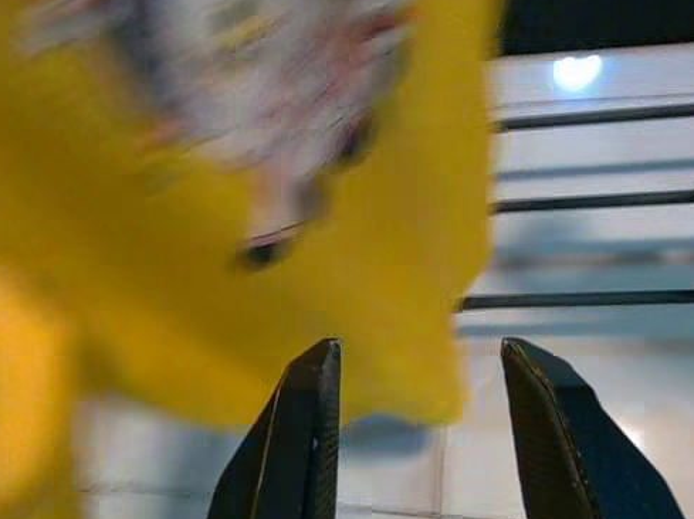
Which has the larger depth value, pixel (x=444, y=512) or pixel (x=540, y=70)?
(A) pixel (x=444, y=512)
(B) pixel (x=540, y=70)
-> B
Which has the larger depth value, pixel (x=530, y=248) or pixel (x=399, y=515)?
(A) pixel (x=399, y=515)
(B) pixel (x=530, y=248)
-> B
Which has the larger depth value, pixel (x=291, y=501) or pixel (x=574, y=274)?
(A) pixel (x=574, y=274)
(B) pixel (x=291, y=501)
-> A
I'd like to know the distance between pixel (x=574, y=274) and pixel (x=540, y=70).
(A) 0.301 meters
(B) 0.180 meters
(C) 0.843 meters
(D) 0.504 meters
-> A
